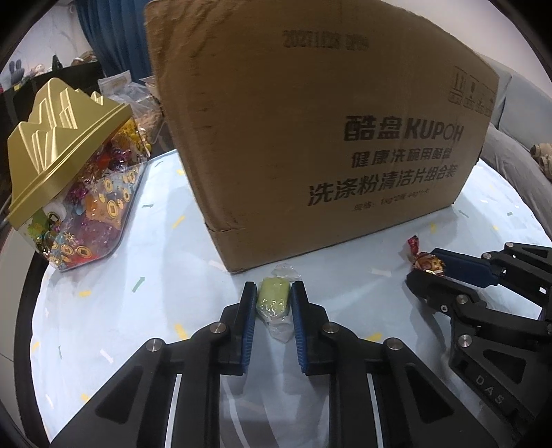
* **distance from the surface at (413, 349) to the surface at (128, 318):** 189 millimetres
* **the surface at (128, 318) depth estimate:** 117 millimetres
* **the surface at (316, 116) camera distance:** 70 millimetres
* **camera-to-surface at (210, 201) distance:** 88 millimetres
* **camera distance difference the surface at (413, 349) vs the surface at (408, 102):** 23 millimetres
